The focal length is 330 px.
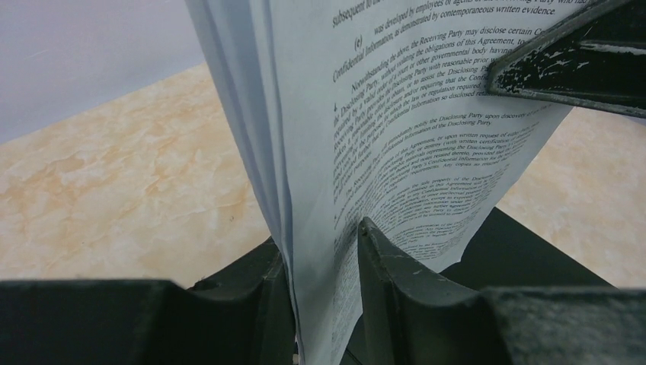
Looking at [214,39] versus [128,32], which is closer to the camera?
[214,39]

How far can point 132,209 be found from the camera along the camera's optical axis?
338 millimetres

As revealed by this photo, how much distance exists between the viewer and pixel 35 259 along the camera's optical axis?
0.296 m

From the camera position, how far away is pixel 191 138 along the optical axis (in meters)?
0.409

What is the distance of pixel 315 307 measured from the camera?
0.434 feet

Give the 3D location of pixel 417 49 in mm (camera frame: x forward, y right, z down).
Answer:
(122, 33, -49)

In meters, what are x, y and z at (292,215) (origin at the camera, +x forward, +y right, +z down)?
(0.097, -0.011, 0.010)

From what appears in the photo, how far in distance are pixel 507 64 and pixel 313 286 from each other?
4.89 inches

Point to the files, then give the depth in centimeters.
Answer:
(397,114), 13.5 centimeters

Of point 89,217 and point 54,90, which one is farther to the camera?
point 54,90

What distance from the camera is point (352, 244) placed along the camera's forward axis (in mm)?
148

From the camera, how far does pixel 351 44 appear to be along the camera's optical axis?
0.307 feet

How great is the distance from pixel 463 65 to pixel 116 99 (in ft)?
1.524

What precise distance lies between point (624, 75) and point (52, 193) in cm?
46.4

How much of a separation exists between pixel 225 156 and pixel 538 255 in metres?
0.363

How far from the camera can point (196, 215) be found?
34.0 cm

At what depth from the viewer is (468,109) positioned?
157 millimetres

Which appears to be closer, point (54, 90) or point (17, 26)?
point (17, 26)
